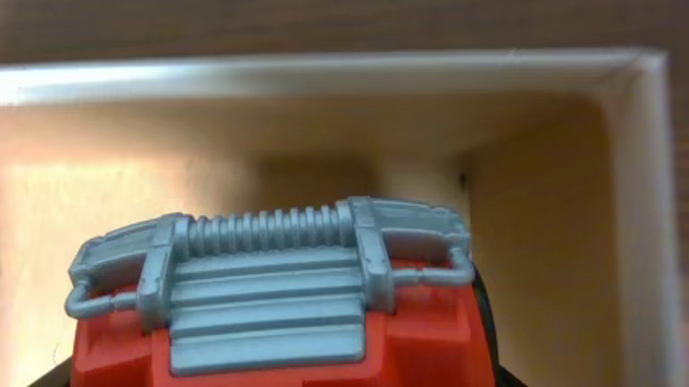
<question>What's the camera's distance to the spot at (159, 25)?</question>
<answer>~18.5 cm.</answer>
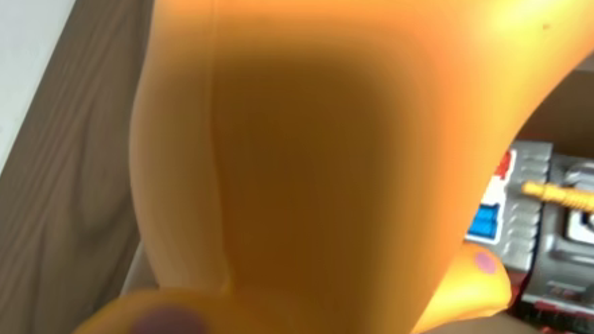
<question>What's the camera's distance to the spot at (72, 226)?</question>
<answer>~28.4 cm.</answer>
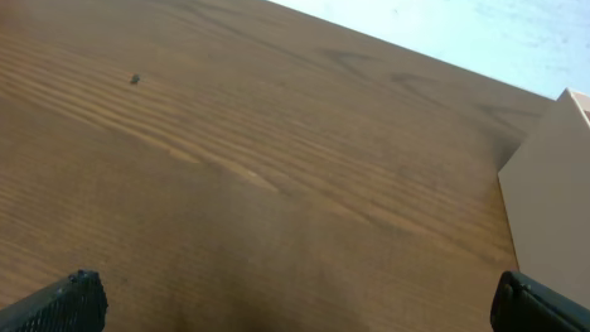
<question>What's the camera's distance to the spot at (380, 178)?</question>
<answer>~35.2 cm.</answer>
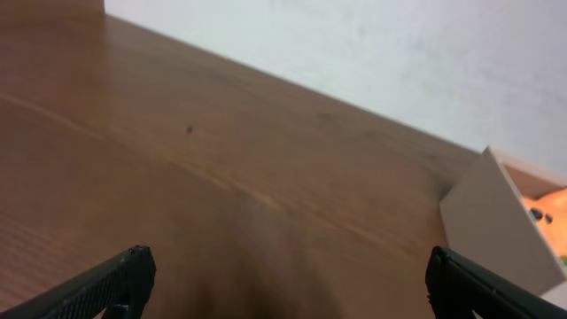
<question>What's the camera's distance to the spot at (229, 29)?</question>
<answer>~57.1 cm.</answer>
